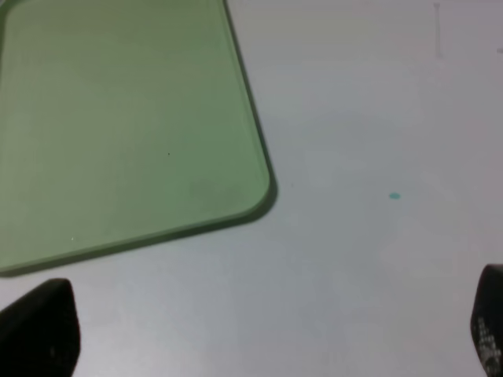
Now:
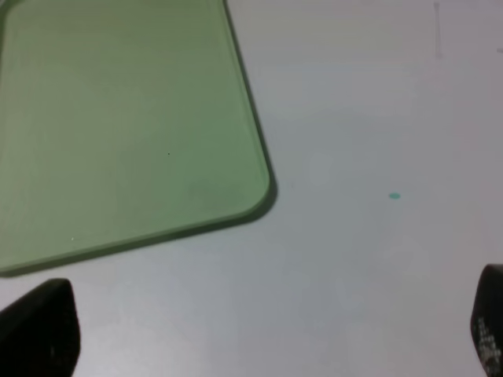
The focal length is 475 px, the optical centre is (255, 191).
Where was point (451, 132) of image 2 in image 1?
[451, 132]
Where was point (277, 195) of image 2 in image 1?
[277, 195]
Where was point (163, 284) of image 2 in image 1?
[164, 284]
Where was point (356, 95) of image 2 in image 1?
[356, 95]
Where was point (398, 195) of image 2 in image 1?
[398, 195]
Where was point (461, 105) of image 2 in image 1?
[461, 106]
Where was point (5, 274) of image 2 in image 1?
[5, 274]
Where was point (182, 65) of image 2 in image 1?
[182, 65]
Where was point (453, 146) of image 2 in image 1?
[453, 146]
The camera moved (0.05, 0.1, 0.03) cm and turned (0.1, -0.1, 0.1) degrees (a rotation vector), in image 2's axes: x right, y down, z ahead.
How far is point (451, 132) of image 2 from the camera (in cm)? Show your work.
Same point in image 1: (451, 132)
Lens distortion: small
Corrected for the turn = (451, 132) rotated by (-0.1, 0.1, -0.1) degrees = (452, 132)
Disparity in x = 452 - 451 = 1 px, too small to triangulate
Depth ≈ 43.1 cm
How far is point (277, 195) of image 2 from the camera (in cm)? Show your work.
Same point in image 1: (277, 195)
Lens distortion: small
Corrected for the turn = (277, 195) rotated by (-0.1, 0.1, -0.1) degrees = (278, 196)
Disparity in x = 278 - 277 = 1 px, too small to triangulate
Depth ≈ 41.5 cm
